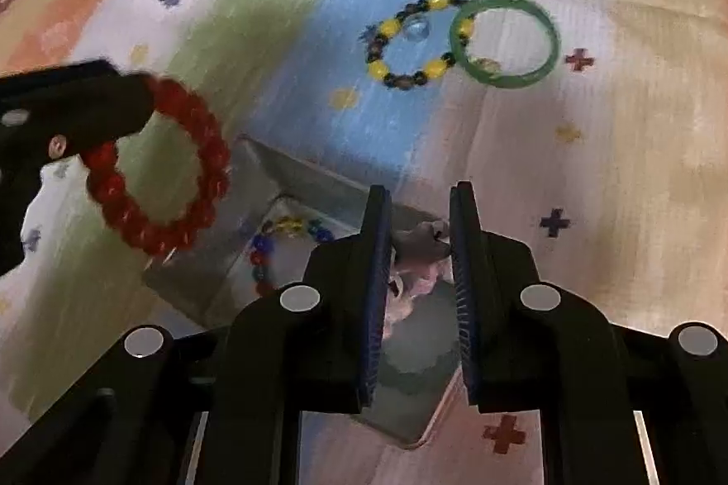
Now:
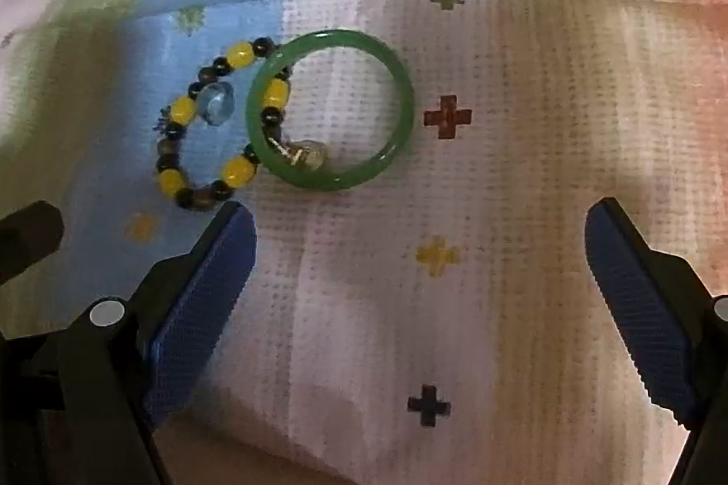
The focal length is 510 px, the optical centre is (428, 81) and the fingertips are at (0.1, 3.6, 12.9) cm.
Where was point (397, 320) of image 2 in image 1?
[539, 166]
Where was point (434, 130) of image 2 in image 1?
[570, 66]
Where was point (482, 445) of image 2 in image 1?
[589, 251]
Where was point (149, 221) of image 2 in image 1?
[350, 94]
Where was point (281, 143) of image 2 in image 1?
[469, 57]
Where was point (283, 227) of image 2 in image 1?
[465, 105]
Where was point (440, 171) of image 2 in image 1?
[572, 89]
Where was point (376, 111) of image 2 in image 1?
[533, 49]
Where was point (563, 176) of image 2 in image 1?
[647, 105]
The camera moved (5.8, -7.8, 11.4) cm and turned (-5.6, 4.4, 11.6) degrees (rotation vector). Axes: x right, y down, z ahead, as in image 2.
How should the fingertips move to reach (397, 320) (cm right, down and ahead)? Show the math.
Same point in image 1: (539, 166)
Lens distortion: too large to triangulate
Depth ~ 17.3 cm
Right of the camera ~ -1.1 cm
Down from the camera ~ 8.8 cm
From the fingertips = (right, down, depth) - fingertips = (-1.1, 8.8, 17.3) - (0.1, 3.6, 12.9) = (-1.2, 5.2, 4.4) cm
Would closing now pinch that exact spot? no
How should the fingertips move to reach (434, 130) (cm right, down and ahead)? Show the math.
Same point in image 1: (570, 66)
Lens distortion: small
With the camera's turn undone = (570, 66) rotated by (5.6, -4.4, -11.6) degrees = (519, -7)
Disparity in y = -7 - 130 = -137 px
Pixels from centre = -7 - 81 = -88 px
Depth = (focal length * move down - pixels from centre * move ahead) / disparity = (510 * (-7.8) - (-88) * 11.4) / (-137) = (-3978 - (-1003.2)) / (-137) = -2974.8 / (-137) = 21.7 cm
Right of the camera = (x - centre x) * depth / focal length = (434 - 428) * 21.7 / 510 = 0.3 cm
Down from the camera = (y - centre y) * depth / focal length = (130 - 81) * 21.7 / 510 = 2.1 cm
From the fingertips = (right, down, depth) - fingertips = (0.3, 2.1, 21.7) - (0.1, 3.6, 12.9) = (0.2, -1.5, 8.8) cm
Would closing now pinch that exact spot? no
